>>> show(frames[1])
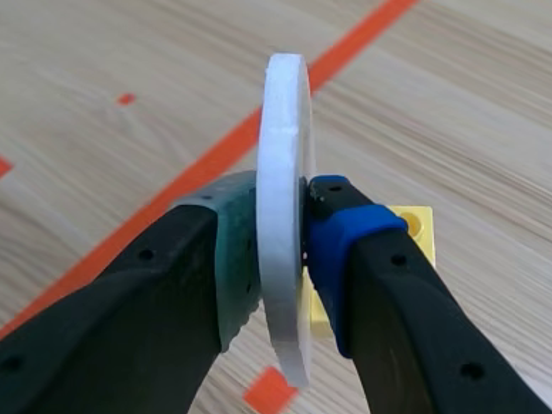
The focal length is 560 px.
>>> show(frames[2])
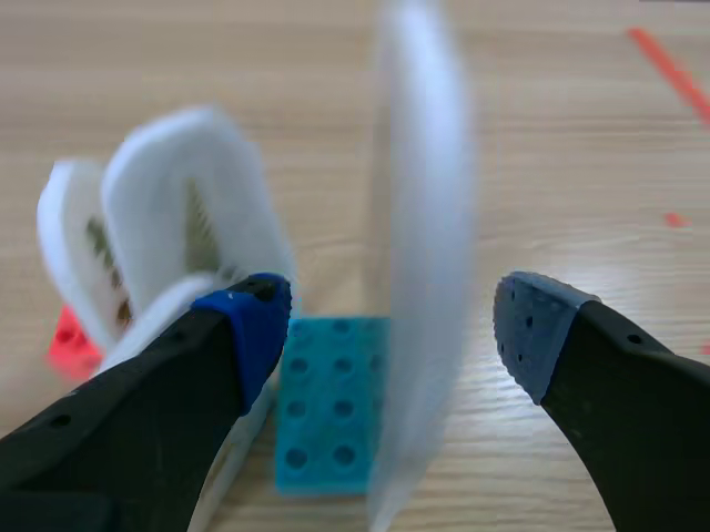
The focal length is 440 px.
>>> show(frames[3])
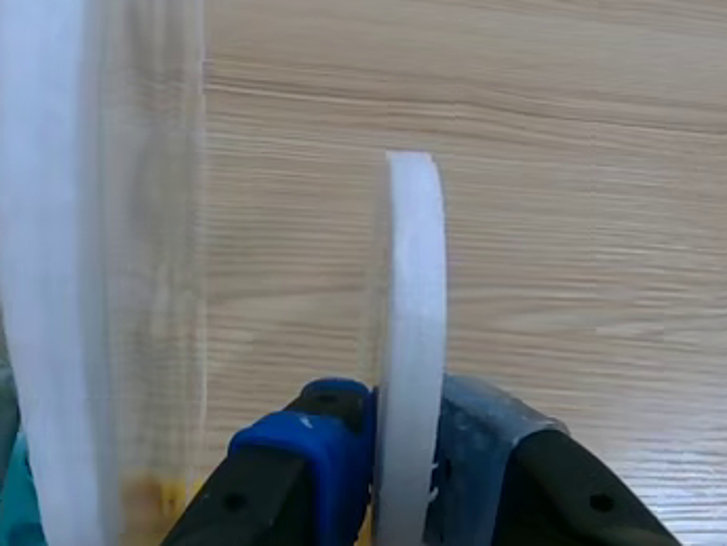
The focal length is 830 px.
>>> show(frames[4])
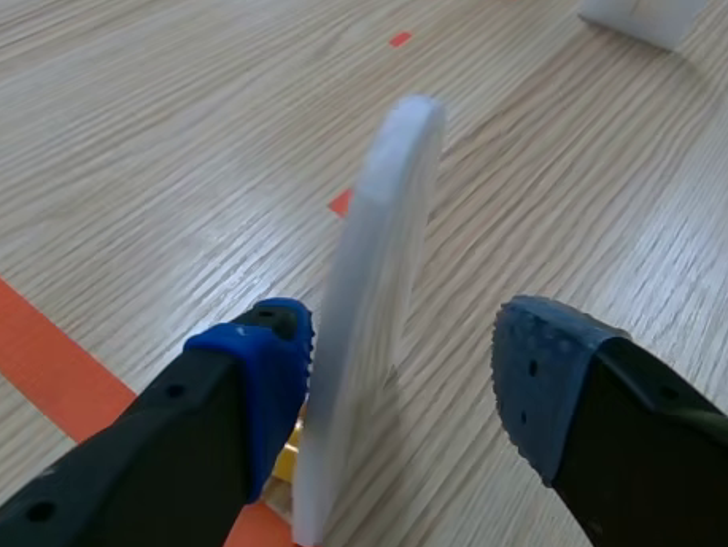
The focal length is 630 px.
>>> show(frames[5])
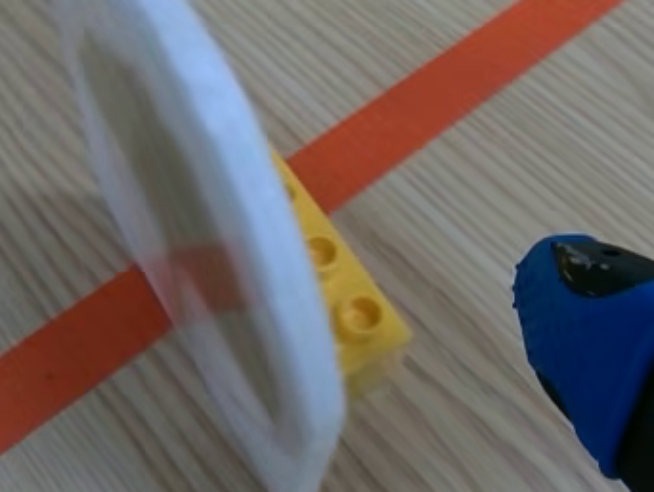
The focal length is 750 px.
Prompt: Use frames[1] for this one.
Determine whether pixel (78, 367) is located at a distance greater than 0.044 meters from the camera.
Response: Yes

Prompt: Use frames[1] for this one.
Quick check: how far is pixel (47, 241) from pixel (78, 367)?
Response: ~0.265 meters

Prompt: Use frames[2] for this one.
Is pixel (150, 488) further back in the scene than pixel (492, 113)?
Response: No

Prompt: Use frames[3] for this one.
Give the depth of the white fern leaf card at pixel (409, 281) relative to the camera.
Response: Roughly 0.096 meters from the viewpoint.

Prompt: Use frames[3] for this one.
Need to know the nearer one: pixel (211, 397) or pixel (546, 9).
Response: Pixel (211, 397) is in front.

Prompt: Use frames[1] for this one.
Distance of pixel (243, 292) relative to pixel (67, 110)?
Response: Looks like 0.295 meters.

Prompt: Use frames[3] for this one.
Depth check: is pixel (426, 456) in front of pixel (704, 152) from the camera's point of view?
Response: Yes

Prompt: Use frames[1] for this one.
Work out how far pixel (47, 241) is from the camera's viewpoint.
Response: The depth is 0.315 meters.

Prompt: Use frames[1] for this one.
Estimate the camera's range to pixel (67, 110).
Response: The camera is 0.373 meters from pixel (67, 110).

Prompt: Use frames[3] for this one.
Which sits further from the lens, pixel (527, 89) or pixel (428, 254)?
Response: Pixel (527, 89) is deeper.

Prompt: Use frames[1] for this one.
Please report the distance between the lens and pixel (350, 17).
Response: I'd say 0.420 meters.

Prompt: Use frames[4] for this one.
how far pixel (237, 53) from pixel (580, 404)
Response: It comes to 0.228 meters.

